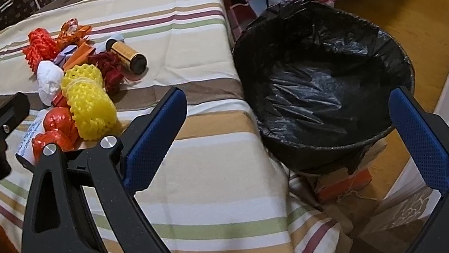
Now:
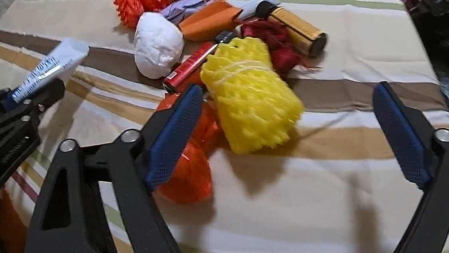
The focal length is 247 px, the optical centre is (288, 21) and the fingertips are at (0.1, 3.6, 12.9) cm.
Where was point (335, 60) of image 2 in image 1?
[152, 72]
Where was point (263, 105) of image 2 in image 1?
[81, 101]
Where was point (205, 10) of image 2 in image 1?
[76, 53]
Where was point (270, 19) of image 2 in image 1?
[110, 51]
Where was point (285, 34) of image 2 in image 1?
[115, 60]
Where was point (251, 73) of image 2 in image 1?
[80, 84]
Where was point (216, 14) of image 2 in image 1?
[82, 54]
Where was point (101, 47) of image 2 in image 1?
[22, 92]
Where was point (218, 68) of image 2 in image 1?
[67, 84]
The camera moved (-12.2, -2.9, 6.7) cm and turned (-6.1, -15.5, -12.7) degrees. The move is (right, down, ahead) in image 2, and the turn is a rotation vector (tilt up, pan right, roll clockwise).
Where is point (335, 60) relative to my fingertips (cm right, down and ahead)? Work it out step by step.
In image 1: (152, 72)
Lens distortion: too large to triangulate
Estimated depth ≈ 19.7 cm
Right of the camera = (x − centre x) × depth ÷ focal length = (335 − 288) × 19.7 ÷ 247 = 3.7 cm
Down from the camera = (y − centre y) × depth ÷ focal length = (60 − 21) × 19.7 ÷ 247 = 3.1 cm
From the fingertips = (right, down, depth) − fingertips = (3.7, 3.1, 19.7) − (0.1, 3.6, 12.9) = (3.6, -0.5, 6.8) cm
Is that point where the fingertips would close? no
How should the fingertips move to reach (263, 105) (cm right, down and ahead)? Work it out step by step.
In image 1: (81, 101)
Lens distortion: too large to triangulate
Estimated depth ≈ 11.9 cm
Right of the camera ≈ -1.3 cm
Down from the camera ≈ 4.2 cm
From the fingertips = (right, down, depth) − fingertips = (-1.3, 4.2, 11.9) − (0.1, 3.6, 12.9) = (-1.4, 0.6, -1.0) cm
Is that point where the fingertips would close? yes
